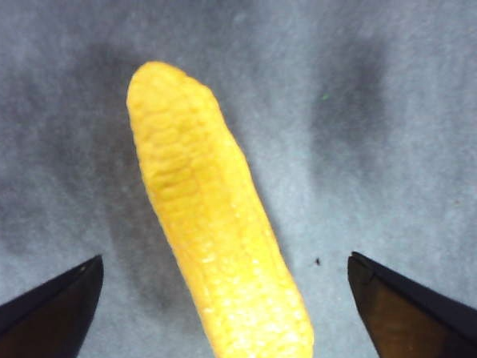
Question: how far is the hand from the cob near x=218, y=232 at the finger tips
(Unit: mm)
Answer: 13 millimetres.

